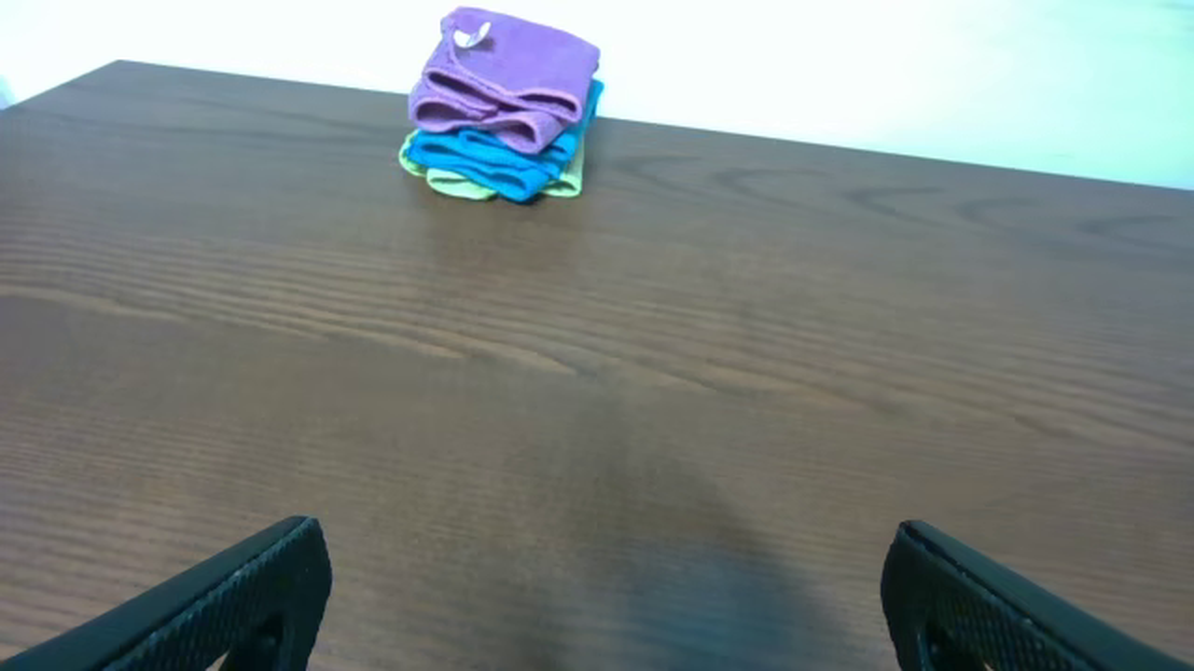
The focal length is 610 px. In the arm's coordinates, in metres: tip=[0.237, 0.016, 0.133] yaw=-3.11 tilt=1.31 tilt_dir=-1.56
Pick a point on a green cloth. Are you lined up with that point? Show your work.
Green cloth: pixel (454, 185)
Spot straight below the gripper: below the picture
Offset right in the picture ≈ -0.098 m
Offset up in the picture ≈ 0.361 m
Picture right, in the arm's axes = (cos(yaw), sin(yaw)) = (cos(-3.11), sin(-3.11)) = (-1.000, -0.032)
Picture up, in the arm's axes = (-sin(yaw), cos(yaw)) = (0.032, -1.000)
Move = offset right × picture right + offset up × picture up = -0.098 × (-1.000, -0.032) + 0.361 × (0.032, -1.000) = (0.110, -0.358) m
New position = tip + move = (0.237, 0.016) + (0.110, -0.358) = (0.347, -0.342) m
Length of the move = √(0.110² + (-0.358)²) = 0.375 m
Lined up (within 0.02 m)? 0.375 ≥ 0.02, so no
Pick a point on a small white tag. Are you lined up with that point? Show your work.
Small white tag: pixel (467, 40)
Spot straight below the gripper: below the picture
Offset right in the picture ≈ -0.089 m
Offset up in the picture ≈ 0.392 m
Picture right, in the arm's axes = (cos(yaw), sin(yaw)) = (cos(-3.11), sin(-3.11)) = (-1.000, -0.032)
Picture up, in the arm's axes = (-sin(yaw), cos(yaw)) = (0.032, -1.000)
Move = offset right × picture right + offset up × picture up = -0.089 × (-1.000, -0.032) + 0.392 × (0.032, -1.000) = (0.102, -0.389) m
New position = tip + move = (0.237, 0.016) + (0.102, -0.389) = (0.339, -0.373) m
Length of the move = √(0.102² + (-0.389)²) = 0.402 m
Lined up (within 0.02 m)? 0.402 ≥ 0.02, so no
